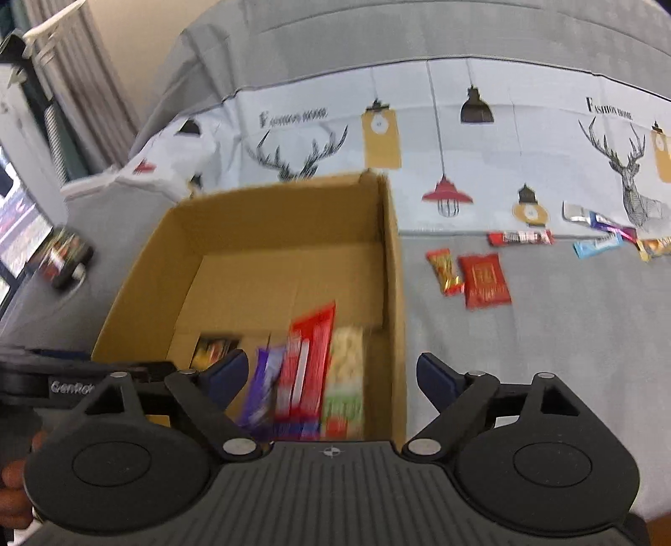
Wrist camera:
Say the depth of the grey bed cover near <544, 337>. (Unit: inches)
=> 11.6
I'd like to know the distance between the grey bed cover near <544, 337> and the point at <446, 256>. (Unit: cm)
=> 16.8
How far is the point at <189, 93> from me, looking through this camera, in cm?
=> 55.1
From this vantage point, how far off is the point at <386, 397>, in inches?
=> 10.4
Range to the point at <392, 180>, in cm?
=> 48.2
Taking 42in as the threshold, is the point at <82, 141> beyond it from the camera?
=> No.
